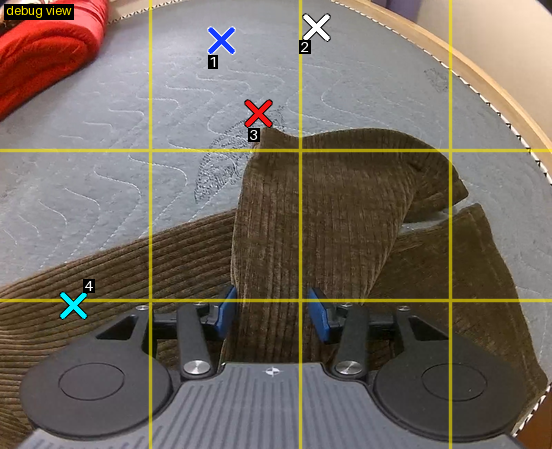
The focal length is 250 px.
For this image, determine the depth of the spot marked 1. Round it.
47 cm
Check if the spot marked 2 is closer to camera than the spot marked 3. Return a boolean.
false
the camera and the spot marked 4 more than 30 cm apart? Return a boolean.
false
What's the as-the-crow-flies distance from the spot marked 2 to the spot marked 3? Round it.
47 cm
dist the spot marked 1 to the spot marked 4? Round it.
60 cm
